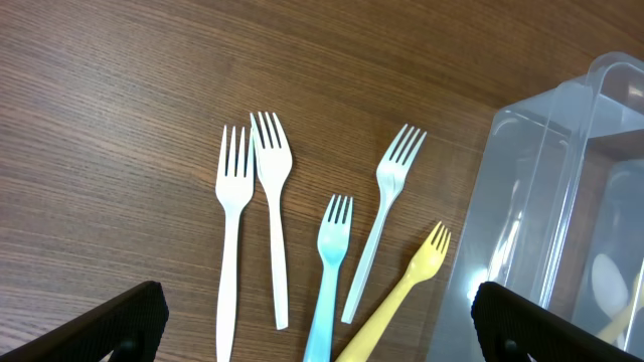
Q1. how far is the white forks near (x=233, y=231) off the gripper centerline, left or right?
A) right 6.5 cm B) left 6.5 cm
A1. B)

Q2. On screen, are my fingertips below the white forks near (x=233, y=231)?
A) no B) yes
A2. B)

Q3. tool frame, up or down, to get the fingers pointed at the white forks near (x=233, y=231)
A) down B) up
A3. A)

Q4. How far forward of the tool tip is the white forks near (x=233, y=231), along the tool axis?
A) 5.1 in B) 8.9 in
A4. A)

